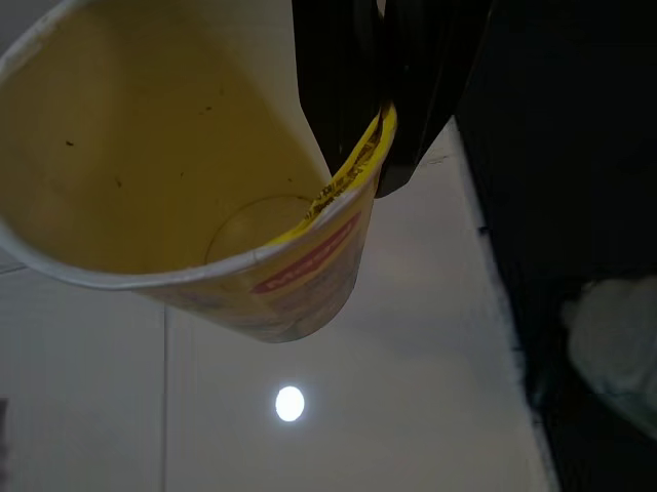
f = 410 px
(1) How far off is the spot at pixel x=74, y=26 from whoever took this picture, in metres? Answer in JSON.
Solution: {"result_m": 0.073}
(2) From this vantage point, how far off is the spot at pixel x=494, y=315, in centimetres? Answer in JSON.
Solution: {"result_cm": 38.6}
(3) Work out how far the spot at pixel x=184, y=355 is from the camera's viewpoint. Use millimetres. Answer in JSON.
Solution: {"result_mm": 432}
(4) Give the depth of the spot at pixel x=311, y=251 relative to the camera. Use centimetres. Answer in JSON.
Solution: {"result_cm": 6.3}
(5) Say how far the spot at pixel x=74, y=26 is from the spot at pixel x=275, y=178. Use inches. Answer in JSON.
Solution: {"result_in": 3.0}
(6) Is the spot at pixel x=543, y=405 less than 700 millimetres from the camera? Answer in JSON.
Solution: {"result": true}
